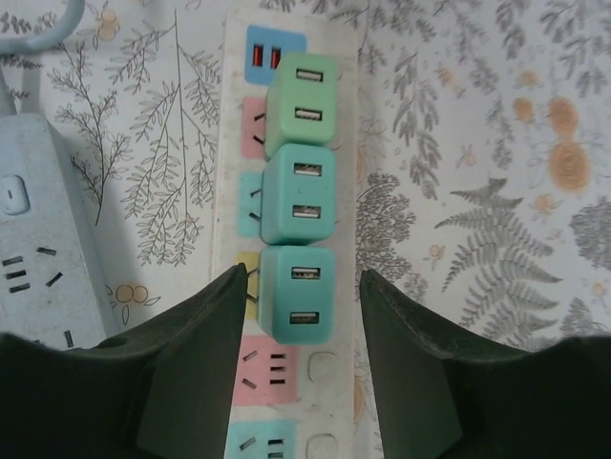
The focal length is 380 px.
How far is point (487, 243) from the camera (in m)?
0.267
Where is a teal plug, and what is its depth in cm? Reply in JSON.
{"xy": [296, 273], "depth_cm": 15.3}
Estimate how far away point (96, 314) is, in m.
0.175
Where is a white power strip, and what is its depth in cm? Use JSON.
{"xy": [53, 300], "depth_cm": 17.2}
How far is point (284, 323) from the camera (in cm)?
14.9
